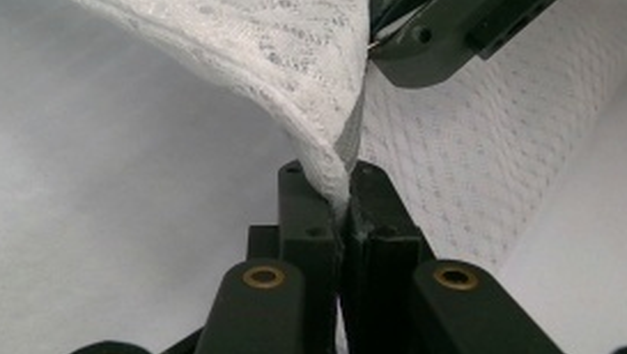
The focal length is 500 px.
* **d(the surface at (478, 293), the surface at (113, 244)) (centimeters):** 8.1
* **range the surface at (67, 293) to the surface at (391, 219) (centimeters):** 7.3
* **sensor-to-surface at (478, 293) distance (centimeters):** 6.9
* **the surface at (42, 122) distance from lens (centimeters):** 11.3
